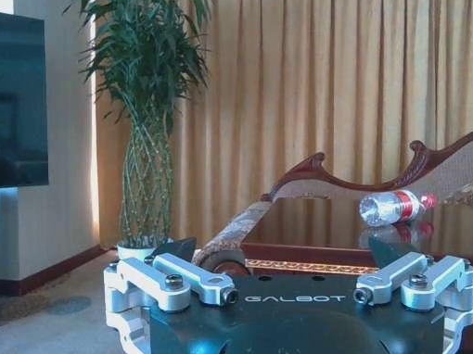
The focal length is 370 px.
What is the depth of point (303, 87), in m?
2.688
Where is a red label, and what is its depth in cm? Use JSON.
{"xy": [406, 203], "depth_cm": 72.5}
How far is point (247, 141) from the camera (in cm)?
278.5
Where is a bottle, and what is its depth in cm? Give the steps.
Position in the image: (388, 208)
Opposite edges: (395, 191), (400, 221)
Span in the image = √((400 − 395)² + (221 − 191)²) = 30 px
True span ≈ 6.2 cm
Distance = focal length × true span ÷ span in the image = 370 × 6.2 ÷ 30 = 76.5 cm
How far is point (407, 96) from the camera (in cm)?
255.2
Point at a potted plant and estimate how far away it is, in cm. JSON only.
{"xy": [145, 53], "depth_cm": 202.6}
